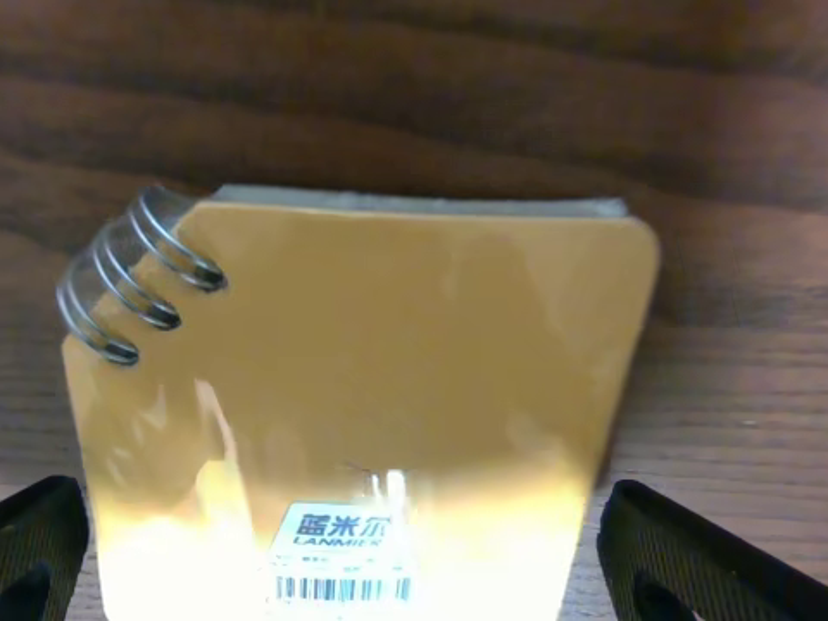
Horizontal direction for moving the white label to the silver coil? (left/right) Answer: left
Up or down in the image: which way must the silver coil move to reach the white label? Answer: down
